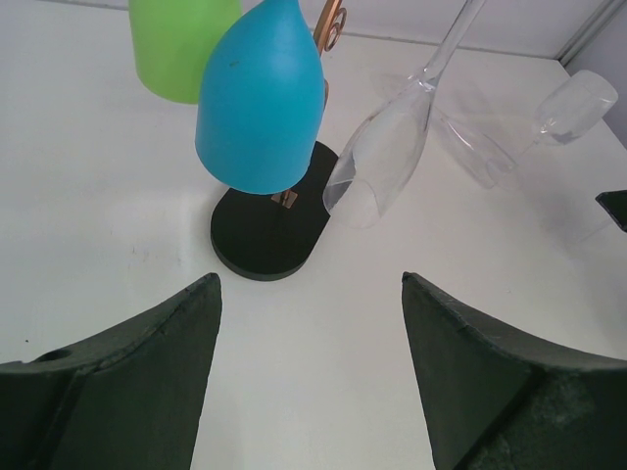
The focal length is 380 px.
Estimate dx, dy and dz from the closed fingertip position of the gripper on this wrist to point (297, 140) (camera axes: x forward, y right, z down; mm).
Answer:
(84, -9, -77)

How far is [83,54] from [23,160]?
19.6 centimetres

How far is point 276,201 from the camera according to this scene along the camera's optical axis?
455 mm

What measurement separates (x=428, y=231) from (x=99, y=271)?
1.297ft

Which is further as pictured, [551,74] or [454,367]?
[551,74]

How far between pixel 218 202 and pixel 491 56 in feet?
2.319

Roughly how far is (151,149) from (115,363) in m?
0.453

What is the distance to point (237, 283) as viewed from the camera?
40.9 centimetres

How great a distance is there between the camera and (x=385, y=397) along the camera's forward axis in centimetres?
38.7

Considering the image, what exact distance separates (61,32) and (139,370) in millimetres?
640

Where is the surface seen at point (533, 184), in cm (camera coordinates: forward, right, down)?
(62.5, 35.8, -8.5)

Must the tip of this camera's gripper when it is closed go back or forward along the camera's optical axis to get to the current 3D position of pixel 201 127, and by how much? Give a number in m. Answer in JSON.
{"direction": "forward", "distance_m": 0.089}

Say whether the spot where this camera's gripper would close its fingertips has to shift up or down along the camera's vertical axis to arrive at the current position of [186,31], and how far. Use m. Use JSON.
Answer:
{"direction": "up", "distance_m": 0.153}

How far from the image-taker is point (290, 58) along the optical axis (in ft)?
0.655

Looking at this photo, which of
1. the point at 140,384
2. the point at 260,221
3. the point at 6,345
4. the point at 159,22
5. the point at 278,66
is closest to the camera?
the point at 140,384

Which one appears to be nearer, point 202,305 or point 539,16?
point 202,305

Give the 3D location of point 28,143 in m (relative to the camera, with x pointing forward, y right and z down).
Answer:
(0.432, -0.330, -0.106)

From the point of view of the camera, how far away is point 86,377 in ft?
0.204

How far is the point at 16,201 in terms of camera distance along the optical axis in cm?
39.5

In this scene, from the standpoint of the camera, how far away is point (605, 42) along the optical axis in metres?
0.825

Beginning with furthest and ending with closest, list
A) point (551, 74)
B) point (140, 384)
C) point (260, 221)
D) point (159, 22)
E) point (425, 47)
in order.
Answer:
1. point (551, 74)
2. point (425, 47)
3. point (260, 221)
4. point (159, 22)
5. point (140, 384)

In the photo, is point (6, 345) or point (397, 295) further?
point (397, 295)

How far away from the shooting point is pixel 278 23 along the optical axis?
0.632 ft

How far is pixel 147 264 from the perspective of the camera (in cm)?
39.5

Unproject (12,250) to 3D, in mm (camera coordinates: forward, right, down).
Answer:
(369, -298, 14)

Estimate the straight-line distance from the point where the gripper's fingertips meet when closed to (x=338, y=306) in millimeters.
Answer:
284

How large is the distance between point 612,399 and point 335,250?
0.414m
